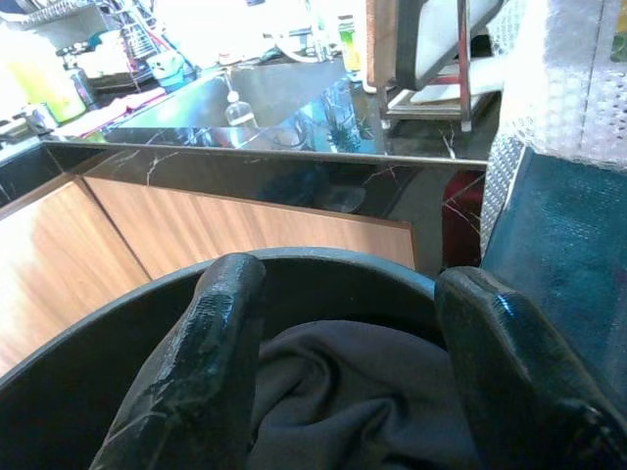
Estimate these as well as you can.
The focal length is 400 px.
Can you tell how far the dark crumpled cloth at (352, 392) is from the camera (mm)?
Around 189 mm
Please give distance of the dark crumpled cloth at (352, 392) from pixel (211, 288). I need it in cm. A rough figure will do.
Around 13 cm
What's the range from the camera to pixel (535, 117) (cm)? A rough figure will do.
Around 26 cm
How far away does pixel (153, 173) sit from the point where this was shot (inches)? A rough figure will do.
Around 34 in
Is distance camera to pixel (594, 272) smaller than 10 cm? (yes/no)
No
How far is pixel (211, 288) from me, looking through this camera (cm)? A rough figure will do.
Around 8 cm
